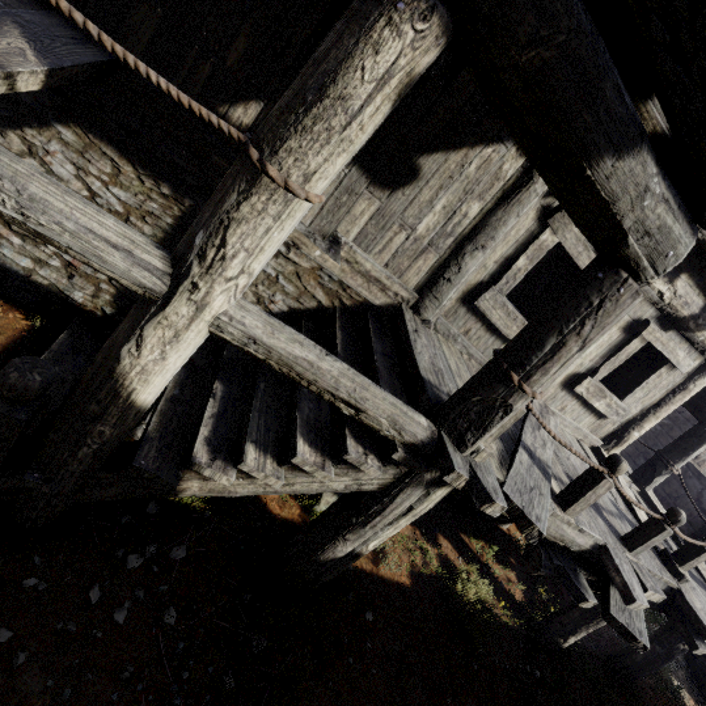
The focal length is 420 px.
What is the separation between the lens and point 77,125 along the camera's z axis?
12.4 ft

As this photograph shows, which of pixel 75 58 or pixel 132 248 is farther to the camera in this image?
pixel 75 58

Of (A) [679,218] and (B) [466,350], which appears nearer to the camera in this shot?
(A) [679,218]

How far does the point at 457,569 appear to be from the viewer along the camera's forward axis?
6.32 meters

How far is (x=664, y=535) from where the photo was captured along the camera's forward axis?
4.82m

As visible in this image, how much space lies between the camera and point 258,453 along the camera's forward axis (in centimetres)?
327

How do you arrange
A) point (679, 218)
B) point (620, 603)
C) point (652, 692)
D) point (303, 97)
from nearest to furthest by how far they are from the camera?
point (303, 97)
point (679, 218)
point (620, 603)
point (652, 692)

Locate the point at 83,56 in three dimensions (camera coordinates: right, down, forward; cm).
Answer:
(-197, -217, 308)

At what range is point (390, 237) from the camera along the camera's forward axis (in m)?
4.72

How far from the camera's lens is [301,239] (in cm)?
454

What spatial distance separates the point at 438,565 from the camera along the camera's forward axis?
6317 mm

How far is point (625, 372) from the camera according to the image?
22.4 feet

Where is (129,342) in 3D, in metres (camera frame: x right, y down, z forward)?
(-1.34, -0.06, 2.53)

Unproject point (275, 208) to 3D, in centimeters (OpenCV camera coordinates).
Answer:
(-40, -75, 219)

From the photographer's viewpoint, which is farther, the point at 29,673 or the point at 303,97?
the point at 29,673

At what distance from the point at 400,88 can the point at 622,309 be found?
2189 mm

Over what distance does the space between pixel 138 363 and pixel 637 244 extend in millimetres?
3212

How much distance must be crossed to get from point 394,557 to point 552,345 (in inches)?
155

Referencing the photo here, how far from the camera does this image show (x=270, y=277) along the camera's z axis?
476 centimetres

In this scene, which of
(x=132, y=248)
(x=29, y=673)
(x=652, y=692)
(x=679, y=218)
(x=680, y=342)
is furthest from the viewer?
(x=652, y=692)

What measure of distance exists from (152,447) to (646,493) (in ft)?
30.2

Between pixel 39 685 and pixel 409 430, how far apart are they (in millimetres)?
2991

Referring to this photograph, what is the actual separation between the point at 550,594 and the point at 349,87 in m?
8.79
